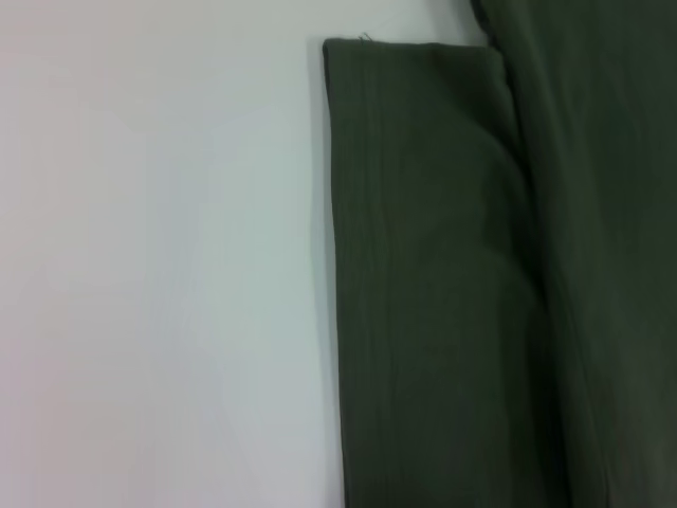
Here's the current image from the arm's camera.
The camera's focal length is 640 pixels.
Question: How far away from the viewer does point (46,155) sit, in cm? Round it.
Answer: From the viewpoint of this photo, point (46,155) is 19 cm away.

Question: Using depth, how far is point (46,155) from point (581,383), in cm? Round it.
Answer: The distance separating point (46,155) and point (581,383) is roughly 18 cm.

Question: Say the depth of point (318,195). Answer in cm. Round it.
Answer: Looking through the camera, point (318,195) is about 22 cm away.

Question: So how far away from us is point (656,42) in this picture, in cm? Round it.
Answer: The z-distance from the camera to point (656,42) is 28 cm.

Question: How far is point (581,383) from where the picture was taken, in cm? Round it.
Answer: Relative to the camera, point (581,383) sits at a depth of 21 cm.

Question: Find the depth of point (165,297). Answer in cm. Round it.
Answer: From the lens, point (165,297) is about 19 cm away.

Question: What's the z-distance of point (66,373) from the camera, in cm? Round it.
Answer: The estimated depth of point (66,373) from the camera is 18 cm.

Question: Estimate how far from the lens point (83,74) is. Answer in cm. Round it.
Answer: In camera coordinates, point (83,74) has a depth of 20 cm.

